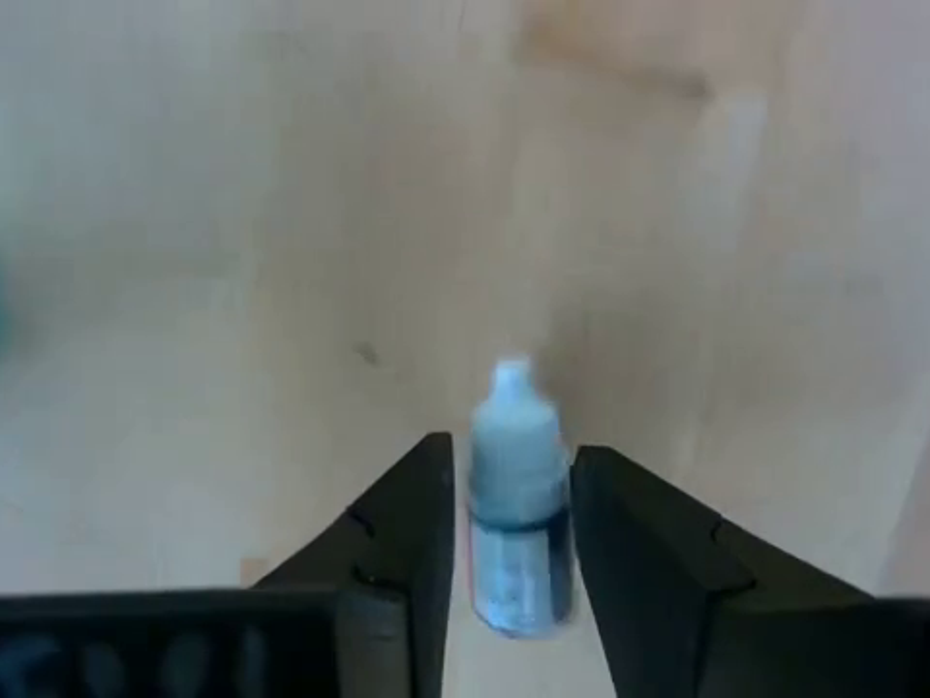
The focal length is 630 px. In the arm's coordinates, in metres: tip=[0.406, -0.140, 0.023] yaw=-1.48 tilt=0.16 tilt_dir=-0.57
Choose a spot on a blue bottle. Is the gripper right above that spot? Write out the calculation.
Blue bottle: pixel (516, 493)
Where the gripper would land: (520, 465)
Error right in the image ≈ -0.002 m
Error up in the image ≈ -0.001 m
Image right, in the arm's axes = (cos(yaw), sin(yaw)) = (cos(-1.48), sin(-1.48)) = (0.091, -0.996)
Image up, in the arm's axes = (-sin(yaw), cos(yaw)) = (0.996, 0.091)
Move = error right × image right + error up × image up = -0.002 × (0.091, -0.996) + (-0.001) × (0.996, 0.091) = (-0.001, 0.002) m
New position = tip + move = (0.406, -0.140) + (-0.001, 0.002) = (0.405, -0.138) m
Distance to move = √((-0.001)² + 0.002²) = 0.002 m
Lined up (within 0.02 m)? 0.002 < 0.02, so yes
